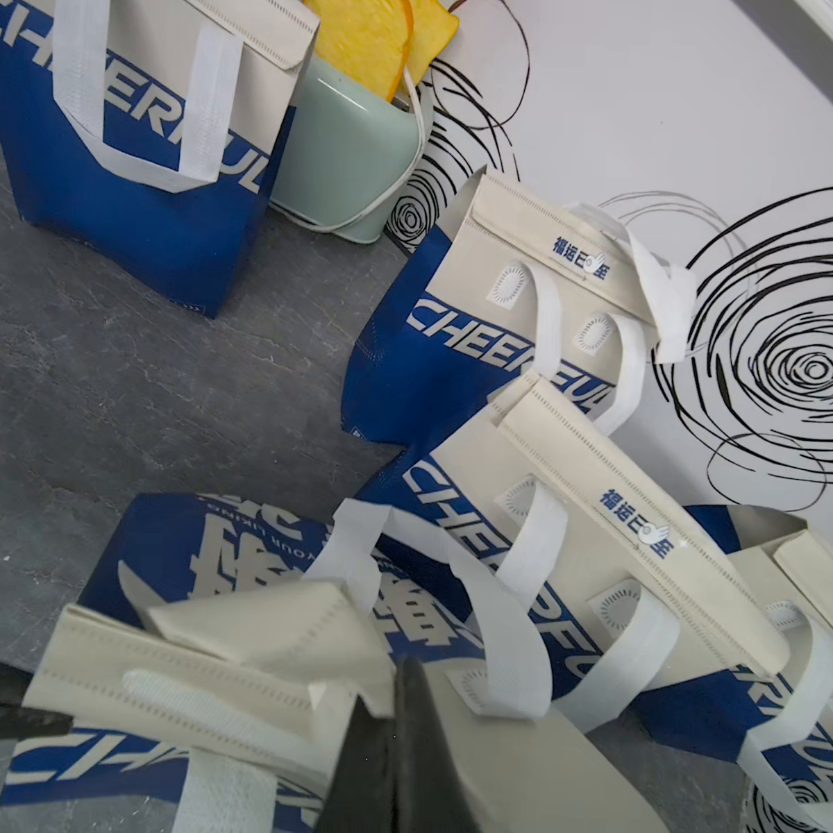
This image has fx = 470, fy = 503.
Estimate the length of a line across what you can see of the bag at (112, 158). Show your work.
True span ≈ 21.9 cm
Edges: (5, 158), (280, 158)
Span in the image = 280 − 5 = 275 px
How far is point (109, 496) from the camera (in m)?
0.374
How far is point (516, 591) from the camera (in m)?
0.247
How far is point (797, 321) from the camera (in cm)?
48.7
